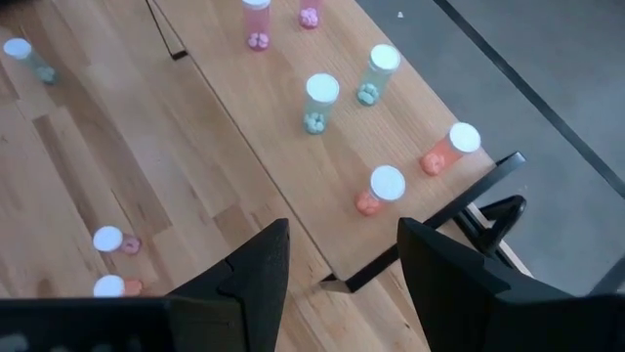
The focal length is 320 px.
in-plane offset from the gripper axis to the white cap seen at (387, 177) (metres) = right 0.039, down 0.028
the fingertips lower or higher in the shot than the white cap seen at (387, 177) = lower
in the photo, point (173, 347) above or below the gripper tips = below
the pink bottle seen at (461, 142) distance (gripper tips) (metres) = 0.181
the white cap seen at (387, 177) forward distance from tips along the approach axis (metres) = 0.123
